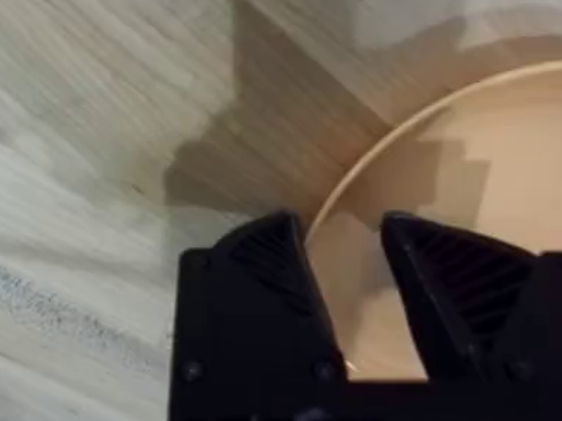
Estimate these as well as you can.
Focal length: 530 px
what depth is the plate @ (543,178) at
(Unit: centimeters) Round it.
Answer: about 22 cm
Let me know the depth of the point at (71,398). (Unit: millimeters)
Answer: about 241 mm
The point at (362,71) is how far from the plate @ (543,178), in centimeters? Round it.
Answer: about 9 cm
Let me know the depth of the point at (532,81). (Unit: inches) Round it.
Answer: about 8 in
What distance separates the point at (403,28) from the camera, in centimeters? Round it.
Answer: about 18 cm
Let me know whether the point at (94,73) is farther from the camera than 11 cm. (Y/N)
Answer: Y
